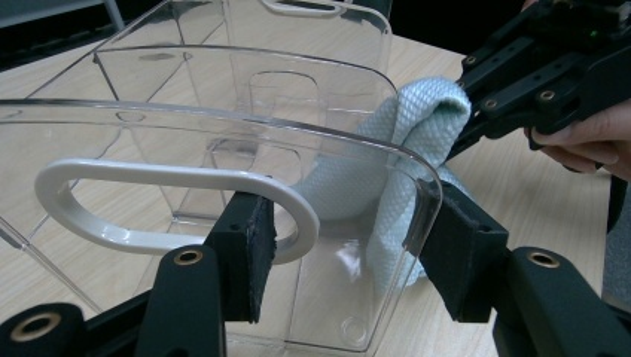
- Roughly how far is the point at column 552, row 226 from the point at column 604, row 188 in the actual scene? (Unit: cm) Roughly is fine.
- 8 cm
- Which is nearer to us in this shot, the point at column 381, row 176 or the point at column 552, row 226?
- I'd say the point at column 381, row 176.
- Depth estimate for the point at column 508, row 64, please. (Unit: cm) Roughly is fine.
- Roughly 17 cm.
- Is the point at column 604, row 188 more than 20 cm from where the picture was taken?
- Yep.
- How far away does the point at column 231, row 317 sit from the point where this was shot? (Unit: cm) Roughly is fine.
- That's 8 cm.
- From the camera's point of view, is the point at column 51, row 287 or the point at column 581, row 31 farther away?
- The point at column 51, row 287, I'd say.
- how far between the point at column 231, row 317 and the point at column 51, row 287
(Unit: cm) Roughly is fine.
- It's about 19 cm.
